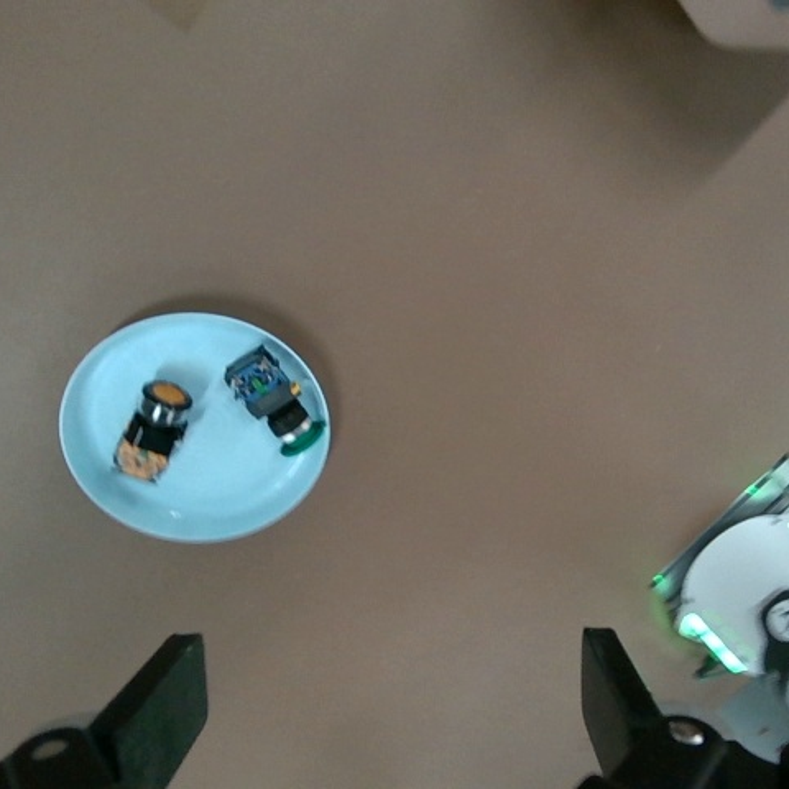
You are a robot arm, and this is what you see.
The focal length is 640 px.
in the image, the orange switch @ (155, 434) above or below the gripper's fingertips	above
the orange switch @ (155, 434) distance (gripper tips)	342 mm
